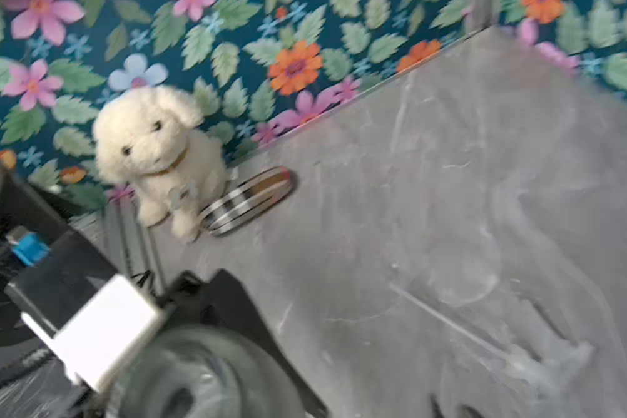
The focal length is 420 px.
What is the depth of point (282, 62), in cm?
72.2
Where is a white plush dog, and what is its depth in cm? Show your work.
Pixel: (159, 153)
Edges: (114, 99), (206, 208)
Size in pixels = sqrt((206 - 114)^2 + (208 - 99)^2) = 143 px
Real size ≈ 20.8 cm
Depth = focal length * real size / size in pixels = 420 * 20.8 / 143 = 61.1 cm
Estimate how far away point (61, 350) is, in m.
0.15
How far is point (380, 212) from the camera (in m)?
0.61
